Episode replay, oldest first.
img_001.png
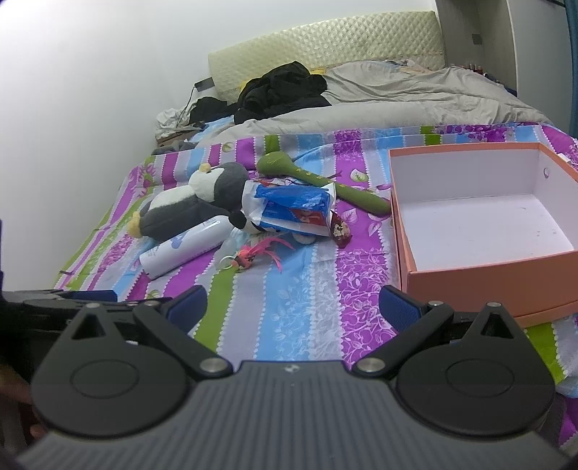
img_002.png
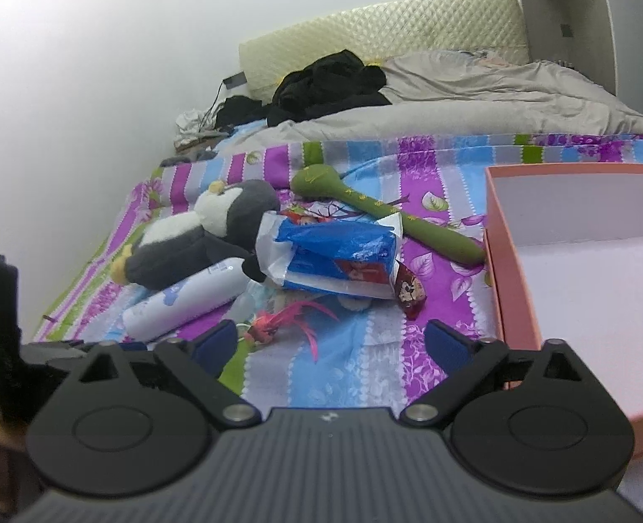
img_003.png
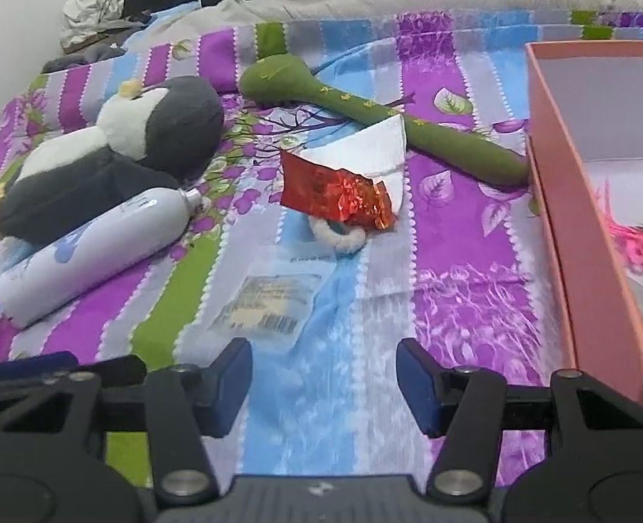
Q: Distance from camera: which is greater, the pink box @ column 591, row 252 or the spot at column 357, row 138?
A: spot at column 357, row 138
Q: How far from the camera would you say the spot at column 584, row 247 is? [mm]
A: 194
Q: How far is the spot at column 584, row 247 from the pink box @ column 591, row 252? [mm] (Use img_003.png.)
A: 15
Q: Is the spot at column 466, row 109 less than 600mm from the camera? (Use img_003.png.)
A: Yes.
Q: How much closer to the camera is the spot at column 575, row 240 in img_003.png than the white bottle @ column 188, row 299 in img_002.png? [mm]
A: 195
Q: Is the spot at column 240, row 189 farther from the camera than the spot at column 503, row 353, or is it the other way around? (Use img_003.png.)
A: spot at column 240, row 189
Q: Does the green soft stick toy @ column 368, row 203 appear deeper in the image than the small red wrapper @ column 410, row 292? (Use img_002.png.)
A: Yes.
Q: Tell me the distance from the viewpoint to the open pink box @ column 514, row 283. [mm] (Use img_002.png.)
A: 193
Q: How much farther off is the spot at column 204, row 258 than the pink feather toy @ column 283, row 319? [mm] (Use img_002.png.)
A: 142
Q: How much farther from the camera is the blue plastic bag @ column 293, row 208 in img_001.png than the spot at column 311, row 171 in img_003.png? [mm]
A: 63
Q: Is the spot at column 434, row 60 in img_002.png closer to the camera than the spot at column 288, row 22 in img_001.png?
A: Yes.
